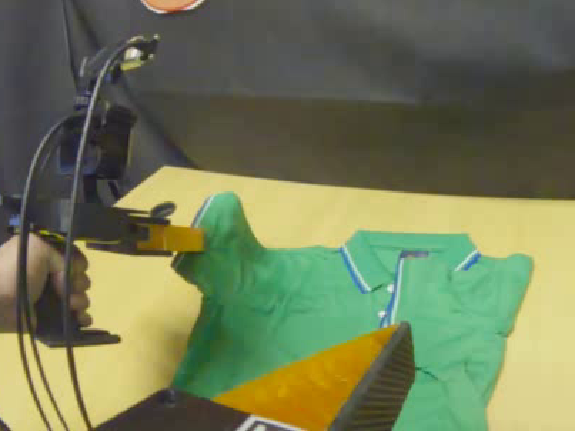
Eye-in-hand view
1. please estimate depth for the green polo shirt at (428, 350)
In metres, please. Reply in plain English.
Relative to the camera, the green polo shirt at (428, 350) sits at a depth of 0.409 metres.
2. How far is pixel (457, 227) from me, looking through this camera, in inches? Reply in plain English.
Pixel (457, 227) appears at a camera distance of 22.4 inches.
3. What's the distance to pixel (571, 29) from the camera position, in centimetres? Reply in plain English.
Looking through the camera, pixel (571, 29) is about 37.1 centimetres away.
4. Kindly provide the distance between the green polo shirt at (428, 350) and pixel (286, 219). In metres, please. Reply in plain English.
The Euclidean distance from the green polo shirt at (428, 350) to pixel (286, 219) measures 0.340 metres.
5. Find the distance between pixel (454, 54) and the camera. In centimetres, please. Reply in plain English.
From where the picture was taken, pixel (454, 54) is about 47.2 centimetres away.
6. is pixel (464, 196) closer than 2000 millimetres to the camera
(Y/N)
Y
